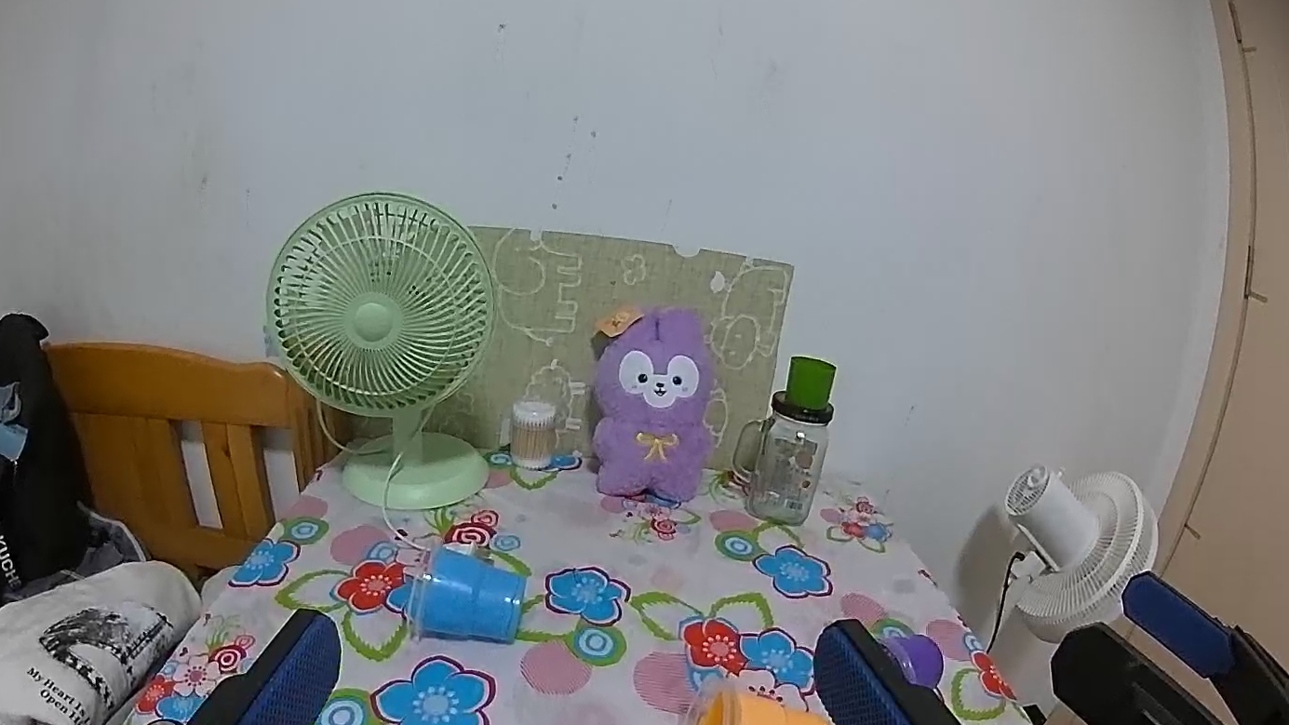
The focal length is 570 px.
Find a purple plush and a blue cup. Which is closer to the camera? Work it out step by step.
Purple plush: at (652, 407), depth ≈ 63.3 cm
Blue cup: at (468, 597), depth ≈ 40.1 cm
Compare the depths: 40.1 < 63.3
Answer: blue cup
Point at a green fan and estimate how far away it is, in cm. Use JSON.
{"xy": [382, 351], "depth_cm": 48.8}
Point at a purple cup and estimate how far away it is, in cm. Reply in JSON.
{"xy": [915, 655], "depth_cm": 34.1}
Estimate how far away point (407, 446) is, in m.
0.636
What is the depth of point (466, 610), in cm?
40.0
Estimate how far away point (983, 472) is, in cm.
76.1
